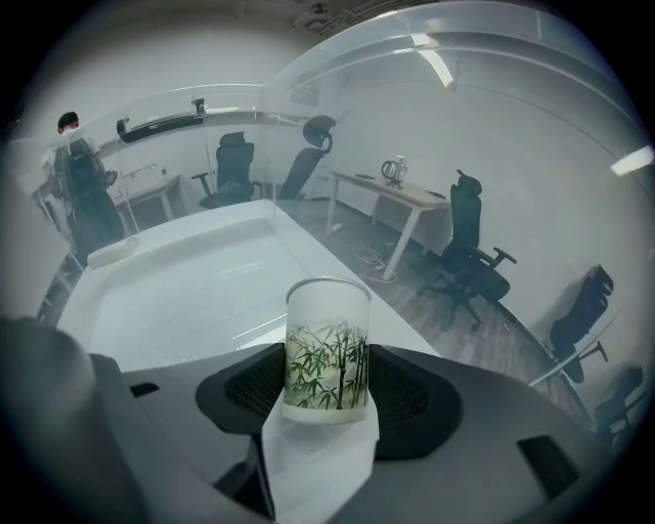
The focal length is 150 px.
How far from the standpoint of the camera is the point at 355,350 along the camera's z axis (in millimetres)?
80

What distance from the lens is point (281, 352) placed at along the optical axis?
8.6 centimetres

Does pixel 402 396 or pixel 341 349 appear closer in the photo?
pixel 402 396

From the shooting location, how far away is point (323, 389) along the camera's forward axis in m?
0.069

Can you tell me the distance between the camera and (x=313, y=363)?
74 millimetres

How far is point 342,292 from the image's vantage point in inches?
3.60

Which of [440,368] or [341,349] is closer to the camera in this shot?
[440,368]

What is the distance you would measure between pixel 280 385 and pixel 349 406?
0.044m

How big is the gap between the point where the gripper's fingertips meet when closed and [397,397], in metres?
0.066

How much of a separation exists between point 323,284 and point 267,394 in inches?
2.78

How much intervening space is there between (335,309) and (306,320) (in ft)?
0.058

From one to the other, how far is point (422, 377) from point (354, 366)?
38 mm

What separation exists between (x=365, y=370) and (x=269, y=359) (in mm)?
56

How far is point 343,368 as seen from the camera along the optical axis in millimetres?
74

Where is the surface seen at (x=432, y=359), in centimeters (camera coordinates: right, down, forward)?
(4.8, 4.3, 5.6)

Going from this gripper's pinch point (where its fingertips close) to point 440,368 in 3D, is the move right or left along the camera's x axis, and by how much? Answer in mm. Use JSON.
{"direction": "right", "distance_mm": 54}

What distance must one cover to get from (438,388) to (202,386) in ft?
0.276

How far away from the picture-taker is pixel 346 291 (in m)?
0.093

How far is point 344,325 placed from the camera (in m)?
0.084

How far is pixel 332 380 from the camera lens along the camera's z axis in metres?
0.071

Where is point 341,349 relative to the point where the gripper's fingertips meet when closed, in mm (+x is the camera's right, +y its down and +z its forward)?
(15, -8, -29)

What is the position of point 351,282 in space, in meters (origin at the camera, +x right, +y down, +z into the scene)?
(0.016, 0.011, 0.096)

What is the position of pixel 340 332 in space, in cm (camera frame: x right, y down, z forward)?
(0.8, 3.7, 8.2)
